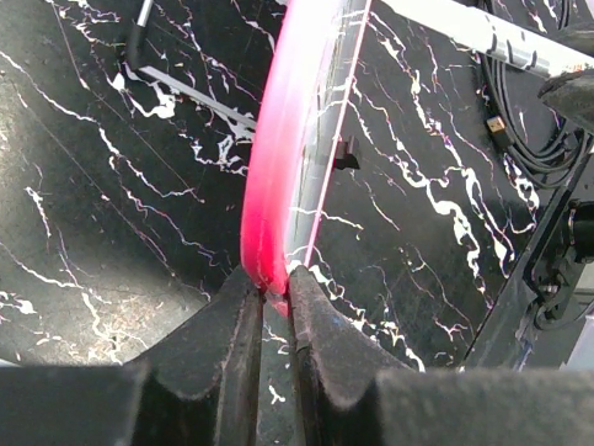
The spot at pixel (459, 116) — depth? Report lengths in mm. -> I'd estimate 474 millimetres.
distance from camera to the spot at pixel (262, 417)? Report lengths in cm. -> Its depth is about 33.8 centimetres.
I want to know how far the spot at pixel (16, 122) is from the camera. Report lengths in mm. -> Roughly 262 millimetres from the viewpoint.
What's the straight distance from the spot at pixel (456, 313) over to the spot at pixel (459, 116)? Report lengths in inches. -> Around 6.8 inches, point to point.
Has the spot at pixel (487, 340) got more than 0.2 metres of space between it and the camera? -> Yep
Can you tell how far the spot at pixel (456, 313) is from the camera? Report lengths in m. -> The spot at pixel (456, 313) sits about 0.456 metres away.
